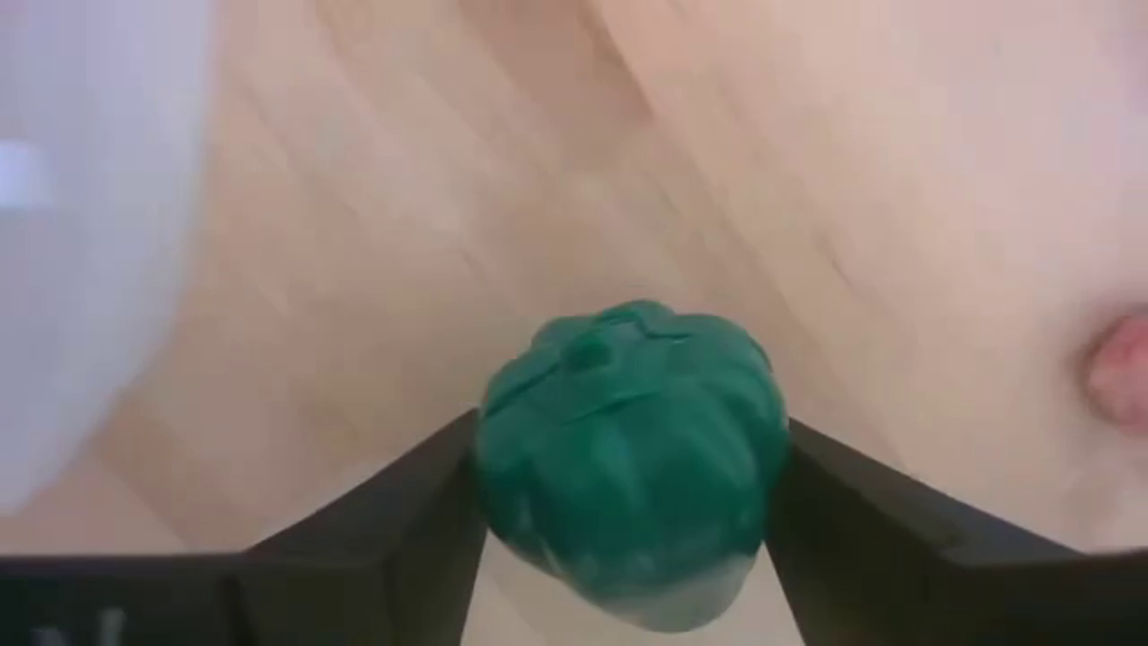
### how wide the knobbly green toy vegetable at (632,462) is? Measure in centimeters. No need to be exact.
5 cm

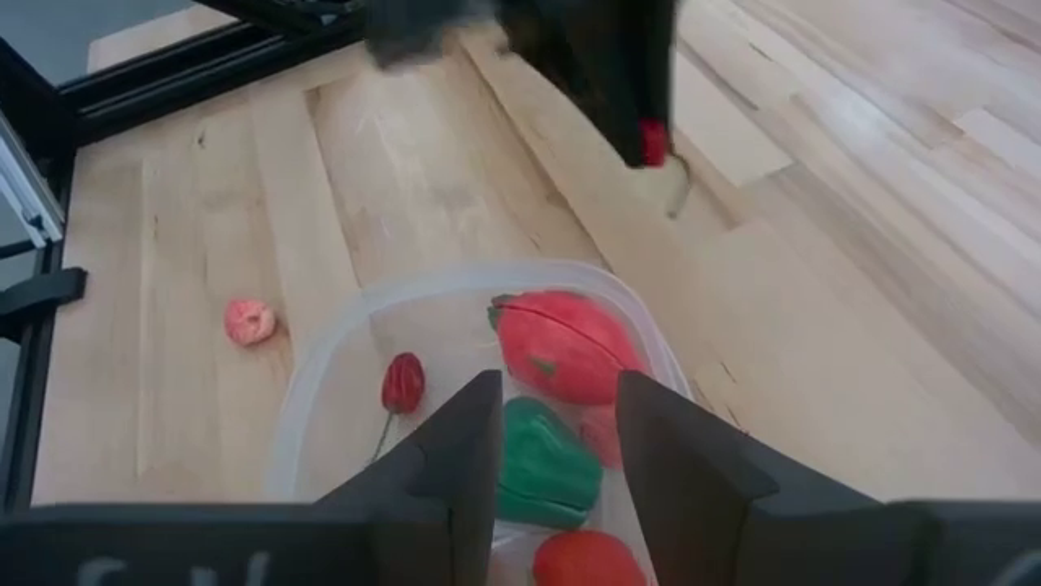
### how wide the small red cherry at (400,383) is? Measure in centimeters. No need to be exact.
2 cm

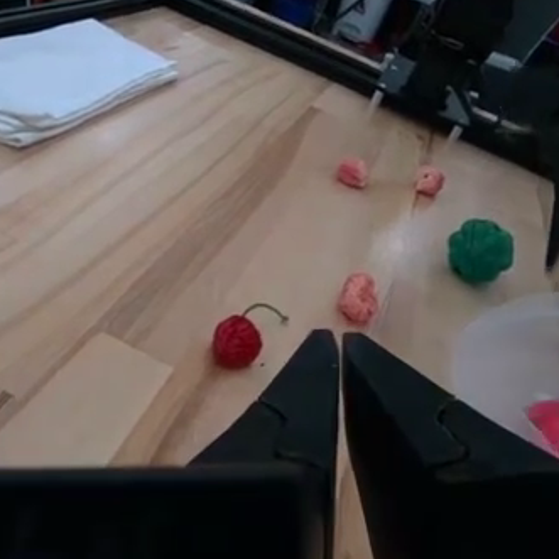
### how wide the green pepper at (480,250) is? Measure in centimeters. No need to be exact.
5 cm

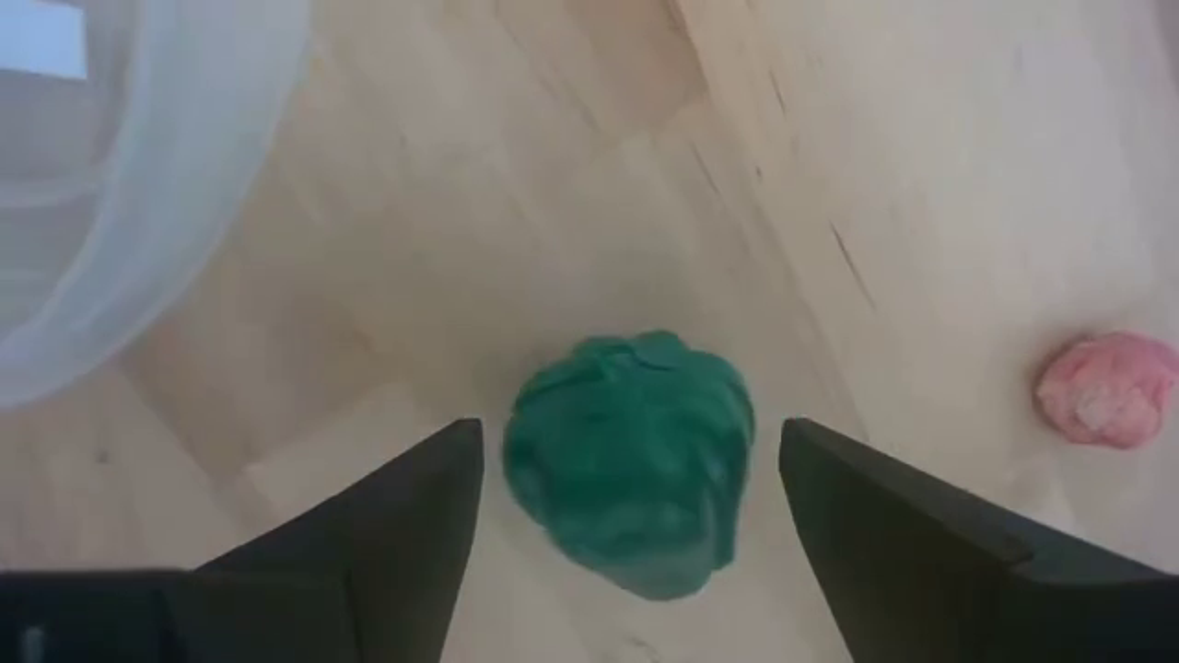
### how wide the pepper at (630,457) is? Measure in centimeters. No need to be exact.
4 cm

